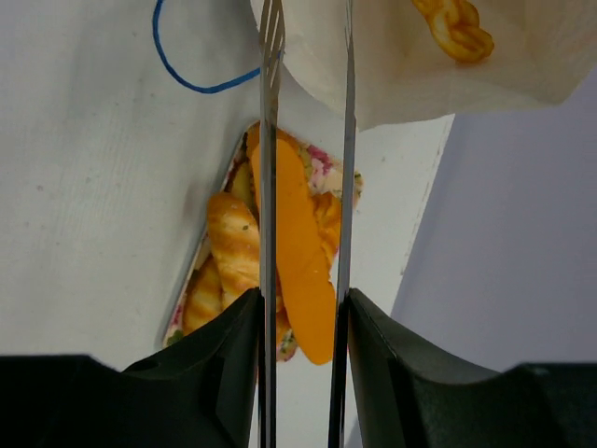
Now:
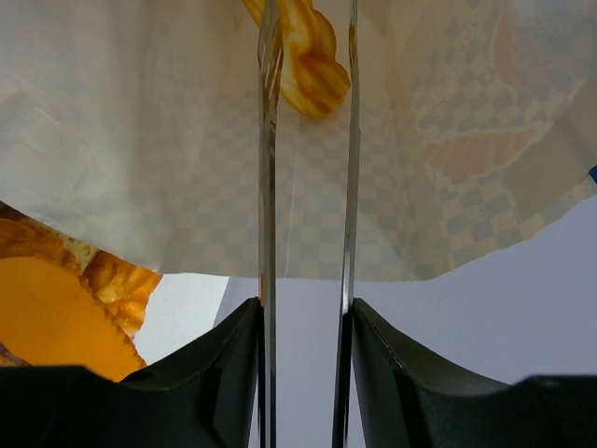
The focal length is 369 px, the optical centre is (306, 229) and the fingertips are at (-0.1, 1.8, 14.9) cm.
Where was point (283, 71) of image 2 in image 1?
[439, 27]
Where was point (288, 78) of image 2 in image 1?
[443, 32]
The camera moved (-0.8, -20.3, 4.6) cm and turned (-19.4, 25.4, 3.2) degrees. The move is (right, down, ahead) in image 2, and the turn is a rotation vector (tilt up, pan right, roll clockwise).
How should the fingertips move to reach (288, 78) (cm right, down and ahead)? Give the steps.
Match in image 1: (443, 32)
Lens distortion: small
Corrected for the turn = (443, 32) rotated by (19.4, -25.4, -3.2) degrees = (268, -156)
Disparity in y = -156 - 78 = -234 px
Pixels from centre = -156 - 229 = -385 px
Depth = (focal length * move down - pixels from centre * move ahead) / disparity = (369 * (-20.3) - (-385) * 4.6) / (-234) = (-7490.7 - (-1771)) / (-234) = -5719.7 / (-234) = 24.4 cm
Right of the camera = (x - centre x) * depth / focal length = (288 - 306) * 24.4 / 369 = -1.2 cm
Down from the camera = (y - centre y) * depth / focal length = (78 - 229) * 24.4 / 369 = -10.0 cm
From the fingertips = (right, down, depth) - fingertips = (-1.2, -10.0, 24.4) - (-0.1, 1.8, 14.9) = (-1.1, -11.8, 9.5) cm
Is that point where the fingertips would close? no
